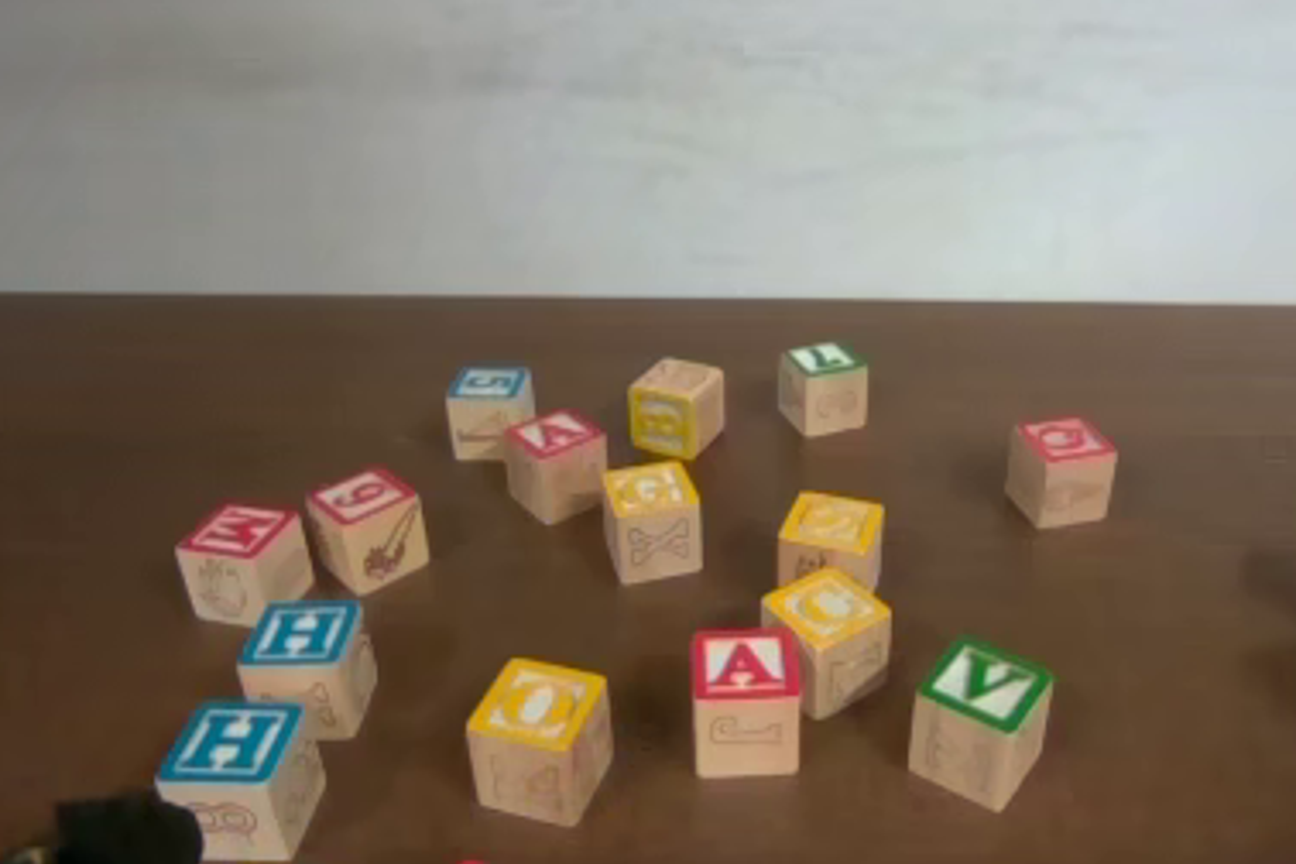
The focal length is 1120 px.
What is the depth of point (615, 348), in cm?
57.4
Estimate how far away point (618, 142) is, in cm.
58.0
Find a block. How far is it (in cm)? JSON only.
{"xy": [745, 701], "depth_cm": 30.9}
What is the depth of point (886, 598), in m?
0.396
